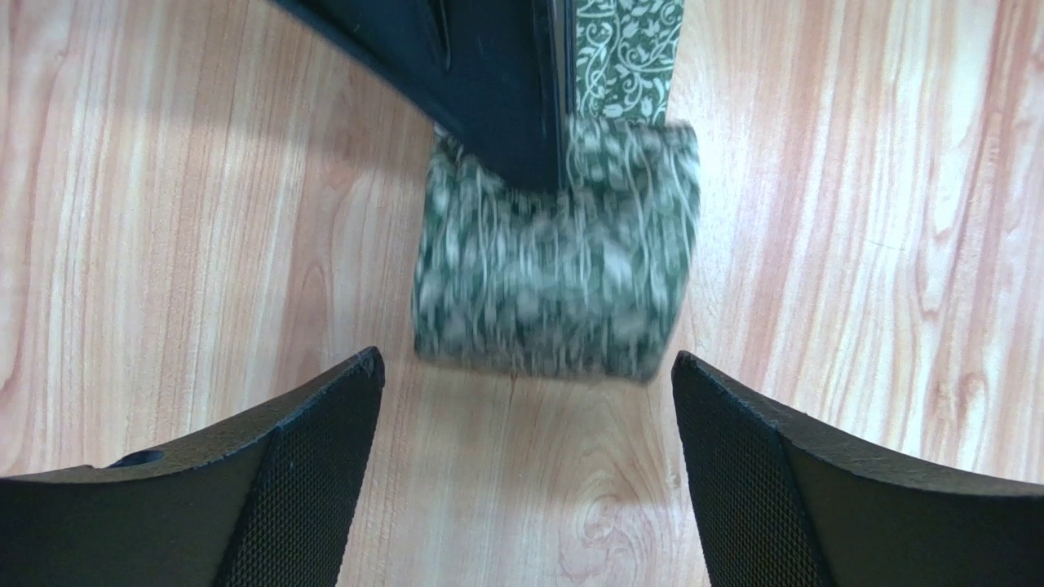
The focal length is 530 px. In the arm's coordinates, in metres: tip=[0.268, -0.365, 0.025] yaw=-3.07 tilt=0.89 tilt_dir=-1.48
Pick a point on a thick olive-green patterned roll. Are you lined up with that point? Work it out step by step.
Thick olive-green patterned roll: pixel (557, 275)
Where the gripper would land if lowered straight down: (526, 366)
Gap right in the image ~ 0.008 m
Gap up in the image ~ 0.025 m
Image right, in the arm's axes = (cos(yaw), sin(yaw)) = (cos(-3.07), sin(-3.07)) = (-0.997, -0.072)
Image up, in the arm's axes = (-sin(yaw), cos(yaw)) = (0.072, -0.997)
Move = gap right * image right + gap up * image up = 0.008 * (-0.997, -0.072) + 0.025 * (0.072, -0.997) = (-0.006, -0.026) m
New position = tip + move = (0.268, -0.365) + (-0.006, -0.026) = (0.262, -0.391) m
Distance to move = sqrt((-0.006)**2 + (-0.026)**2) = 0.027 m
Lined up (within 0.02 m)? 0.027 >= 0.02, so no
